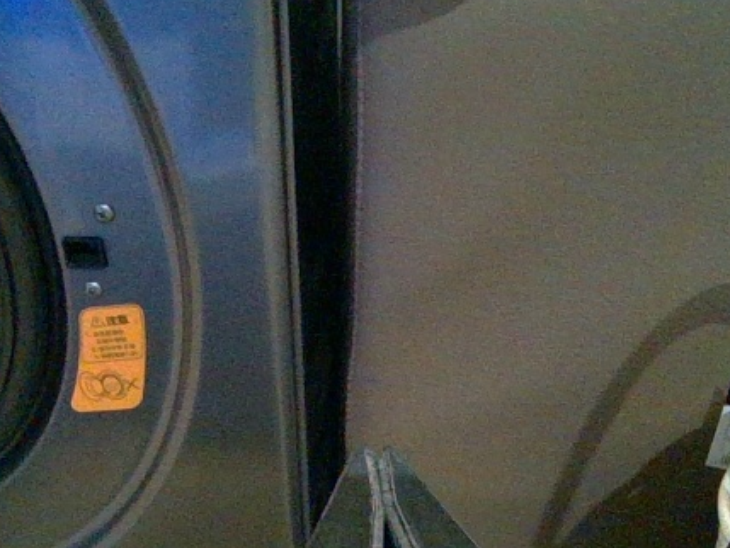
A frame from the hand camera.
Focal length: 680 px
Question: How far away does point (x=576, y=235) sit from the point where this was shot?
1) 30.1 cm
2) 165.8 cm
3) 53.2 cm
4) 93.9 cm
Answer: 1)

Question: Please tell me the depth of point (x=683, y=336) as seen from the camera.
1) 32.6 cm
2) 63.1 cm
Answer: 1)

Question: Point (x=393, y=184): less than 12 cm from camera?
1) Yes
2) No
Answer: 2)

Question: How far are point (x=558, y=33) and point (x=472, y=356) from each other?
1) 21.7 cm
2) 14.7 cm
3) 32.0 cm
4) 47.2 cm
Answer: 2)

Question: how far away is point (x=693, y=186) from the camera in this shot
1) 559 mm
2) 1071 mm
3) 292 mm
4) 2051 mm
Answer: 3)

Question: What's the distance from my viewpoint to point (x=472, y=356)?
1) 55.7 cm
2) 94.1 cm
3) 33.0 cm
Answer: 3)

